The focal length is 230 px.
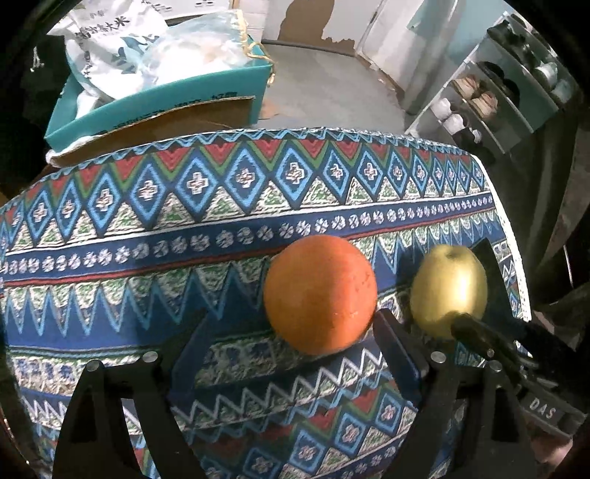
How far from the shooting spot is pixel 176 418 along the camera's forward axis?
0.327 feet

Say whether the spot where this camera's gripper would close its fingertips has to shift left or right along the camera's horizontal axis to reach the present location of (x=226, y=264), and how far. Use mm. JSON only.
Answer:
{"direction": "left", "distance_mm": 43}

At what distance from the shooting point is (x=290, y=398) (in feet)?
0.420

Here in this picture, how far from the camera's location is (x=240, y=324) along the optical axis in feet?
0.447

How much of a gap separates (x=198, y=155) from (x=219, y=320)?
0.373 ft

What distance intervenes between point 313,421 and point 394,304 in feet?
0.371

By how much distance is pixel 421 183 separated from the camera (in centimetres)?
20.7

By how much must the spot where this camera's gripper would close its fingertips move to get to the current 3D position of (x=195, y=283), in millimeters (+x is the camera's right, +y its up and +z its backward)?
(-62, 12, -3)

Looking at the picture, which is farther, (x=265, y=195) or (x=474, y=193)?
(x=474, y=193)

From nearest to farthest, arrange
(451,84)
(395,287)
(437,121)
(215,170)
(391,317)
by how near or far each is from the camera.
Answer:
1. (391,317)
2. (215,170)
3. (395,287)
4. (451,84)
5. (437,121)

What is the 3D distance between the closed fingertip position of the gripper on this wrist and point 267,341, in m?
0.031

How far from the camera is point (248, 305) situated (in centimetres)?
14.1

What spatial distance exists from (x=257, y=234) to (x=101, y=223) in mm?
115

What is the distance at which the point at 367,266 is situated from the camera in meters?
0.114

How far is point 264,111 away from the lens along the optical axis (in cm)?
38.8

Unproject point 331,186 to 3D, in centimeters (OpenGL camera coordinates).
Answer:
(3.0, 4.8, -17.1)

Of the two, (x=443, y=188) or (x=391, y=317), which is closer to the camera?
(x=391, y=317)

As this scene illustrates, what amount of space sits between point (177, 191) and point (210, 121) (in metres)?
0.227

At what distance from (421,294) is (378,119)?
1016mm

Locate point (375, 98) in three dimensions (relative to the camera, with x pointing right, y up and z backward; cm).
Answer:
(43.5, 79.7, -95.6)

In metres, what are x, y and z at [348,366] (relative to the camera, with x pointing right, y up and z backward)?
(0.040, -0.086, -0.146)

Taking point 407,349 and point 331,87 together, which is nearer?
point 407,349

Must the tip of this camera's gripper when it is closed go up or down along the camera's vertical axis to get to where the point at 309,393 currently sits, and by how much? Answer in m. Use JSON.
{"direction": "down", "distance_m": 0.065}

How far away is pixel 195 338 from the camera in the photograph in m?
0.084

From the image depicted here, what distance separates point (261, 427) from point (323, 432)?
47mm

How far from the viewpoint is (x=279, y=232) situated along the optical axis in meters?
0.157

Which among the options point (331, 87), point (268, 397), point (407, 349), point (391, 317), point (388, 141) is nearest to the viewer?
point (407, 349)
